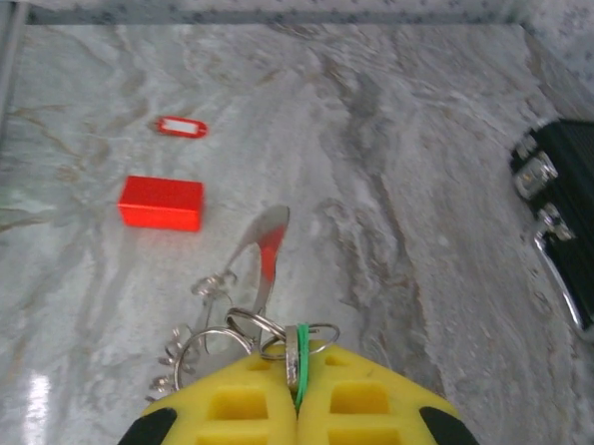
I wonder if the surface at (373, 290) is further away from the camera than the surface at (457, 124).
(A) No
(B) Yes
A
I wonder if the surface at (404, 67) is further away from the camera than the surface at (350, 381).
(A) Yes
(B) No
A
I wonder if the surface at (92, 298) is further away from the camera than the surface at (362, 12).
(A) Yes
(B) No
B
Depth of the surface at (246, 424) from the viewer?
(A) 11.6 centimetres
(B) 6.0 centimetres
B
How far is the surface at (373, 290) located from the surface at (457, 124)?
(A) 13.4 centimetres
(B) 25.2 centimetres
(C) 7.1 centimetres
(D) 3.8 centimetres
B
